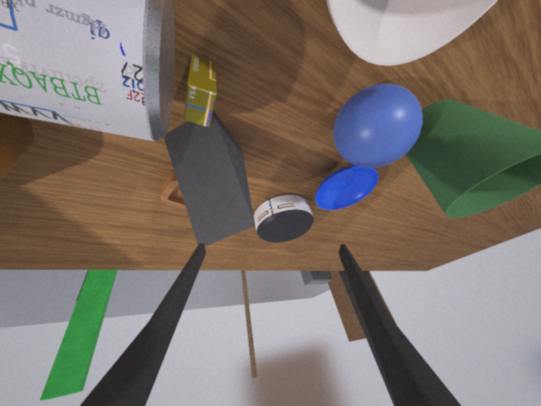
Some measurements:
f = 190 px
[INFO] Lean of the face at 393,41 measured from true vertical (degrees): 24
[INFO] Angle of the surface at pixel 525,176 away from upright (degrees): 8
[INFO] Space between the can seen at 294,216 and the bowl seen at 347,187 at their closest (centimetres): 1.3
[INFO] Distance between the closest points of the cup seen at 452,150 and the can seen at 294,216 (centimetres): 12.8
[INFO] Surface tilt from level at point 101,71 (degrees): 10
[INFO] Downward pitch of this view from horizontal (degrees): 37
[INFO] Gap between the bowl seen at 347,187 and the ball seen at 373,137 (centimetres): 2.5
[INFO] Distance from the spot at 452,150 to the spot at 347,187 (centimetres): 12.3
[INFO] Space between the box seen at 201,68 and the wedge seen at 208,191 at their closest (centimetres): 1.1
